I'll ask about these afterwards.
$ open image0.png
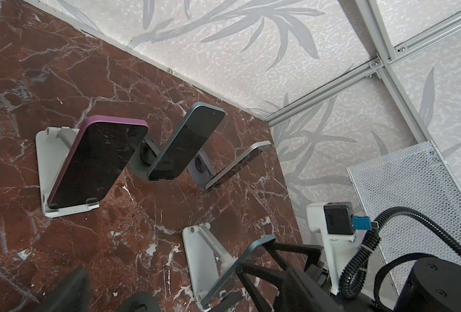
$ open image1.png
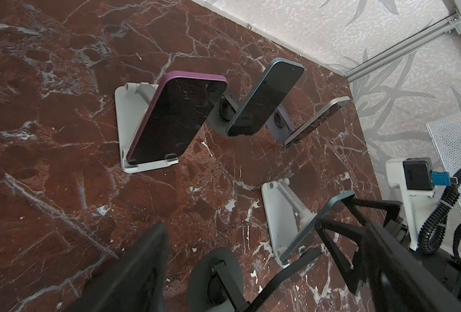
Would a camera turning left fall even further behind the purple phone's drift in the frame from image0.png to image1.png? yes
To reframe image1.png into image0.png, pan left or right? right
